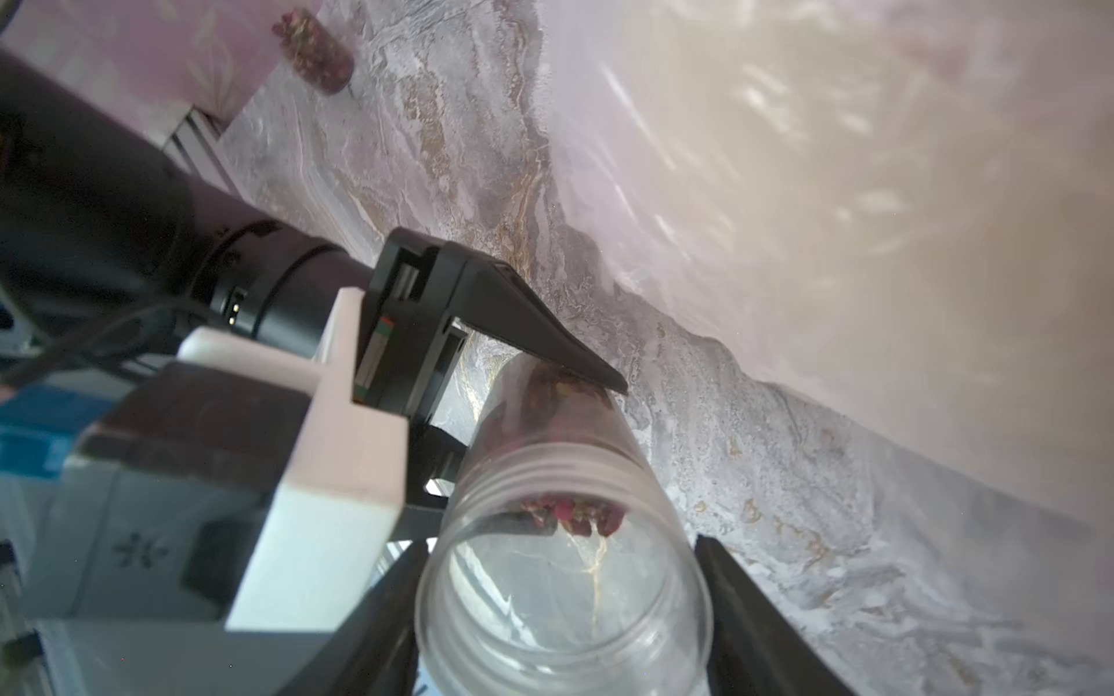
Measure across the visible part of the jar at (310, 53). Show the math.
True span ≈ 5.0 cm
Opposite edges: (294, 70), (330, 34)
Apparent span = sqrt((330 - 294)^2 + (70 - 34)^2) = 51 px
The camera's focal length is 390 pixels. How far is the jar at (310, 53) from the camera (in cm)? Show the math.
Distance = focal length * true span / apparent span = 390 * 5.0 / 51 = 38.2 cm
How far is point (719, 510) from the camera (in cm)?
28.7
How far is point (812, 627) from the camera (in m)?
0.265
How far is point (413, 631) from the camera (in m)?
0.081
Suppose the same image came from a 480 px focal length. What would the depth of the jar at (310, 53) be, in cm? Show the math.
Distance = focal length * true span / apparent span = 480 * 5.0 / 51 = 47.1 cm
